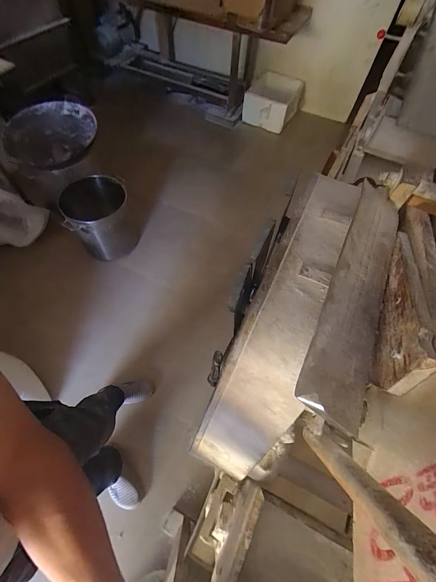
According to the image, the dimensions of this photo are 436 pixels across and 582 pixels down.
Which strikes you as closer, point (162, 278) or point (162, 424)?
point (162, 424)

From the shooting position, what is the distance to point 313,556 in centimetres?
41.0

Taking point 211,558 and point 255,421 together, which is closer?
point 255,421

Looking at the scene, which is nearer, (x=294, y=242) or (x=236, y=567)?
(x=294, y=242)

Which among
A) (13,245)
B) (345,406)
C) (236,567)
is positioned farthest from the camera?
(13,245)

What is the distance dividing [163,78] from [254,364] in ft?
8.701

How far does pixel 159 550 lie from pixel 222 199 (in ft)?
6.570

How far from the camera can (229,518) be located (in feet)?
1.553

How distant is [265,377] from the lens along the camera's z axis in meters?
0.290

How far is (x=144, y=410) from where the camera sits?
4.182 ft

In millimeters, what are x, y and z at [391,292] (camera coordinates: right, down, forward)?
(194, 2, 302)

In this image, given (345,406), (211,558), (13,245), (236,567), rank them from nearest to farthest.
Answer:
1. (345,406)
2. (236,567)
3. (211,558)
4. (13,245)

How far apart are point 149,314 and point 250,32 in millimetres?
1765

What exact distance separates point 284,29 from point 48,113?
54.87 inches

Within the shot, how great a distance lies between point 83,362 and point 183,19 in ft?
7.083

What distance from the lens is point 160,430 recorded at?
122.5 cm

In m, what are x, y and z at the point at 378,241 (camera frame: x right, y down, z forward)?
(0.202, -0.062, 0.339)

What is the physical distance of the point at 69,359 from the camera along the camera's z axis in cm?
142.3

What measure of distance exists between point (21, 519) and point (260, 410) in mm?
313

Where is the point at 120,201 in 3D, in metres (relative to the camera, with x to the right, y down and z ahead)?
(-0.568, -0.520, 1.568)

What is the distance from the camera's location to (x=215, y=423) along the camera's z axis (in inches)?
14.79

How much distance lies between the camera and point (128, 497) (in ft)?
3.595

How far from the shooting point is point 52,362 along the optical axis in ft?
4.606
